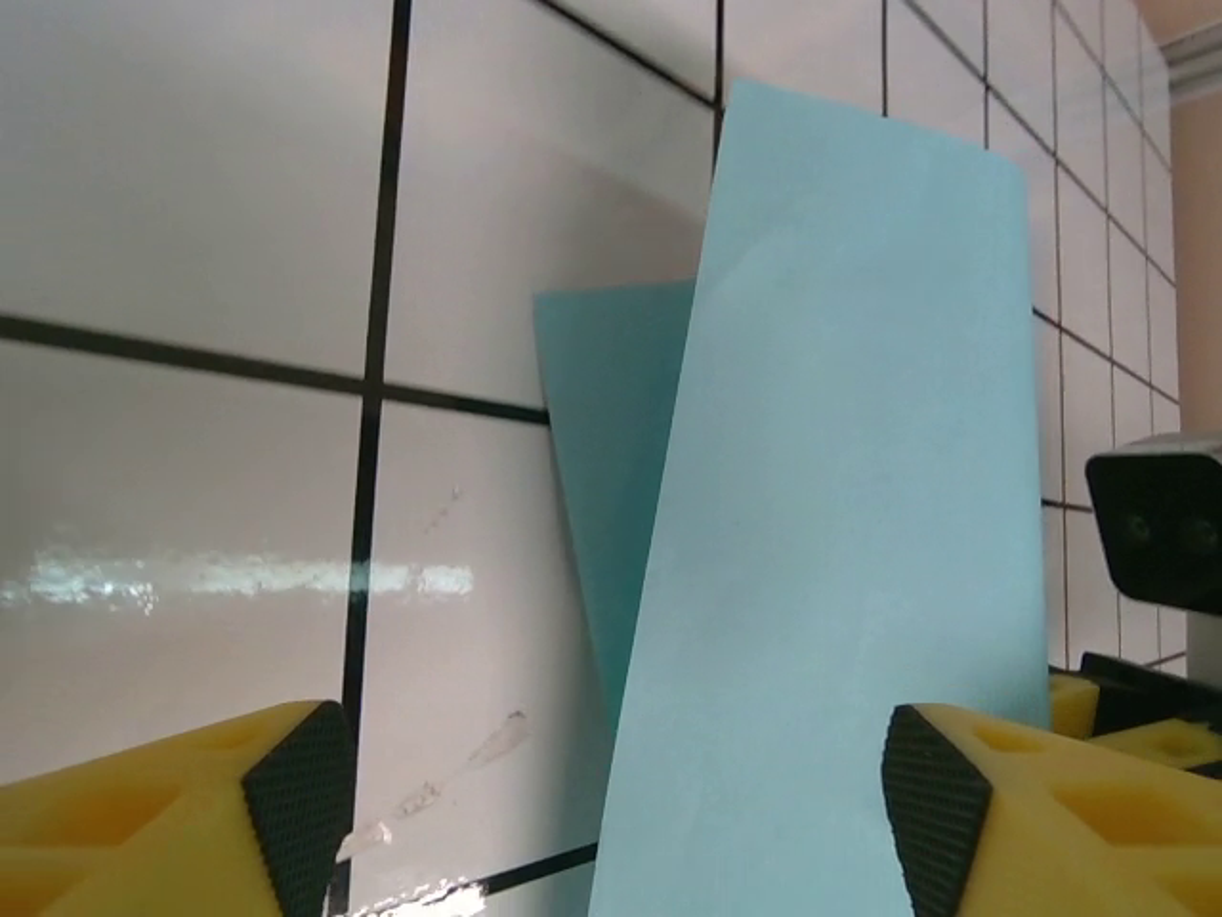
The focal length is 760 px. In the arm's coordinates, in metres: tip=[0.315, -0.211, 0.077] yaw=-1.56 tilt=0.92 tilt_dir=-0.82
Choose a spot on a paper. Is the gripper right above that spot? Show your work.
Paper: at (842, 572)
Spot straight below the gripper: (369, 671)
Offset right in the image ≈ 0.073 m
Offset up in the image ≈ 0.018 m
Image right, in the arm's axes = (cos(yaw), sin(yaw)) = (cos(-1.56), sin(-1.56)) = (0.011, -1.000)
Image up, in the arm's axes = (-sin(yaw), cos(yaw)) = (1.000, 0.011)
Move = offset right * image right + offset up * image up = 0.073 * (0.011, -1.000) + 0.018 * (1.000, 0.011) = (0.019, -0.073) m
Goal = tip + move = (0.315, -0.211) + (0.019, -0.073) = (0.334, -0.284) m
Distance to move = sqrt(0.019^2 + (-0.073)^2) = 0.075 m
Lined up (within 0.02 m)? 0.075 >= 0.02, so no
